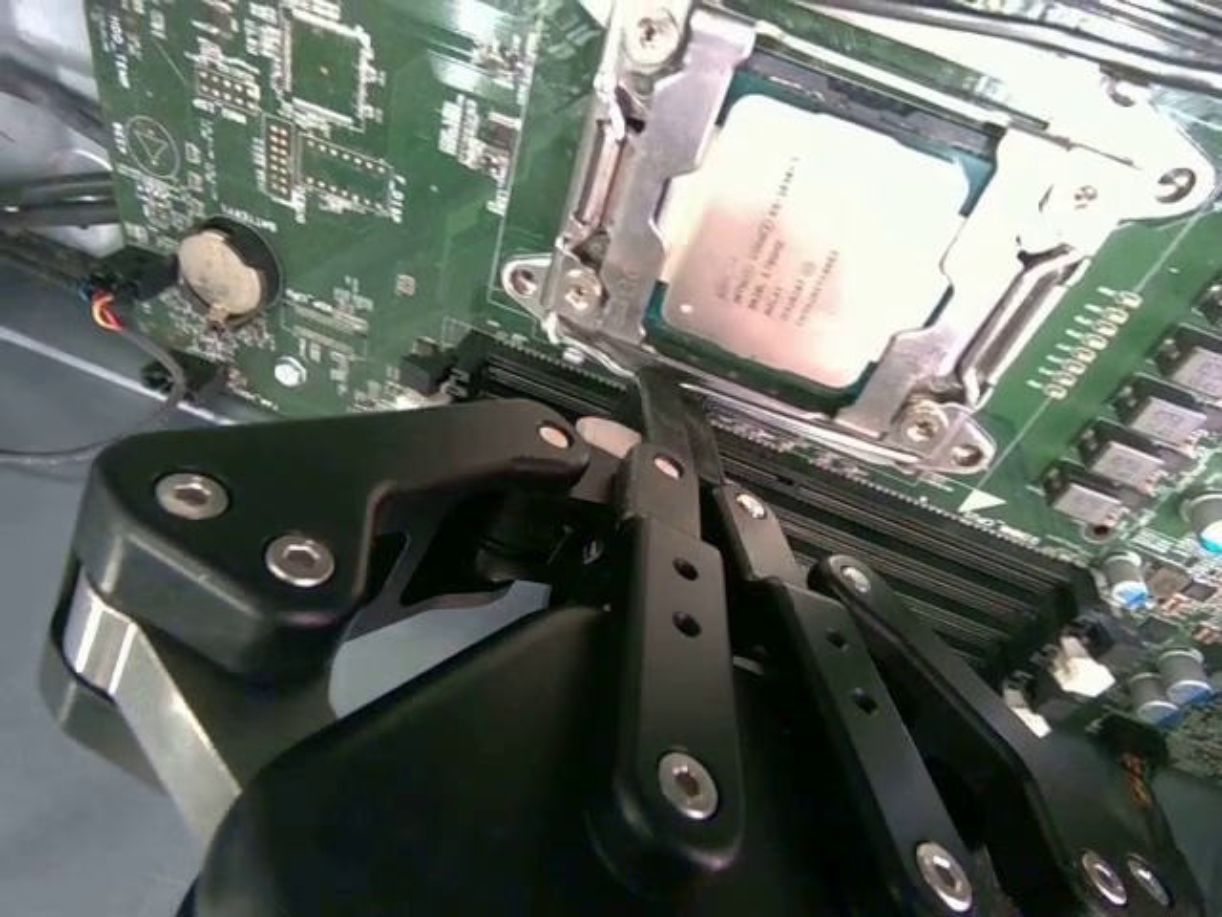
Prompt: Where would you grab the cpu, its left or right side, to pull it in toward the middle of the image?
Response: left

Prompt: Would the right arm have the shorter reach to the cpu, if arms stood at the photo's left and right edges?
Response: yes

